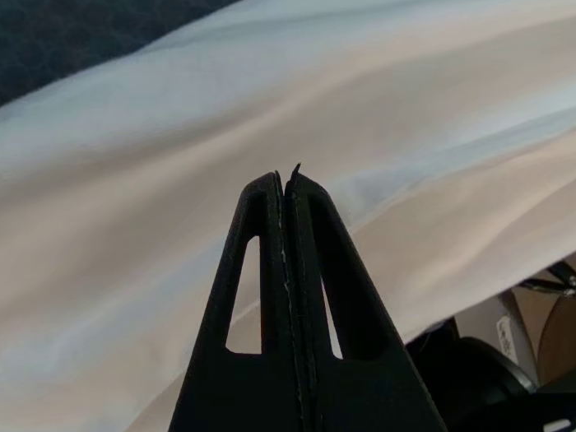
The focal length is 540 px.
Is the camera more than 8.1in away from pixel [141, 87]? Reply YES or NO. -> NO.
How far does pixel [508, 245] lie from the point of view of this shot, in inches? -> 7.2
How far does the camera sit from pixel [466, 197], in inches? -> 6.9
